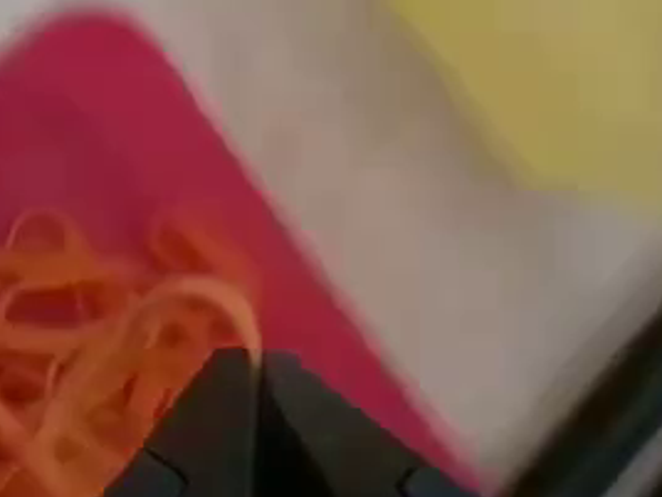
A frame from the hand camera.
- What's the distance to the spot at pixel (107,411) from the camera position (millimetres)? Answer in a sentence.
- It's roughly 210 mm from the lens.
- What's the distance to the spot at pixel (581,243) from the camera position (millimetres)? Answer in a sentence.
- It's roughly 323 mm from the lens.
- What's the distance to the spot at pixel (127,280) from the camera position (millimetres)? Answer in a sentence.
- It's roughly 215 mm from the lens.
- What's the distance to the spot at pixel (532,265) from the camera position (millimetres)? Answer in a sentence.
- It's roughly 313 mm from the lens.
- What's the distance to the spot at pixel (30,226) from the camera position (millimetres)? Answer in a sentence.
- It's roughly 219 mm from the lens.
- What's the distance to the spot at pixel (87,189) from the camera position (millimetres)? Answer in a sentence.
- It's roughly 228 mm from the lens.
